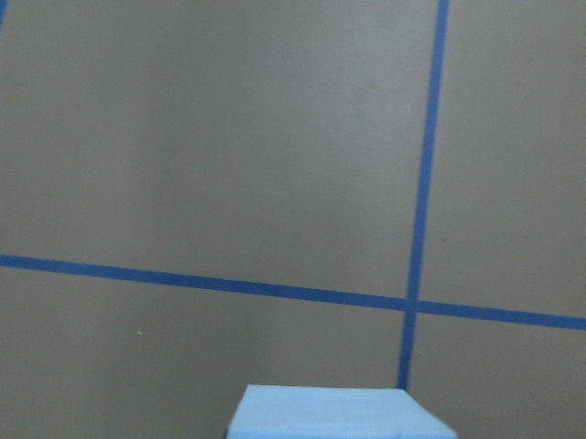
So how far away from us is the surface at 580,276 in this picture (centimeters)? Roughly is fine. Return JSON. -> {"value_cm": 35}
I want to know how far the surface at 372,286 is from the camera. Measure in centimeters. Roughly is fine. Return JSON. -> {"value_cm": 34}
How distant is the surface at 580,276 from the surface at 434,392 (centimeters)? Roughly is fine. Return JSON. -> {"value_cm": 16}
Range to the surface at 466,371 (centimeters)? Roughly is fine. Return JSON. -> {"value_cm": 33}
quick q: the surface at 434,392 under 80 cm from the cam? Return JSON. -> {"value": true}
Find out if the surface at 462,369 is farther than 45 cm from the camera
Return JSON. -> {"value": false}
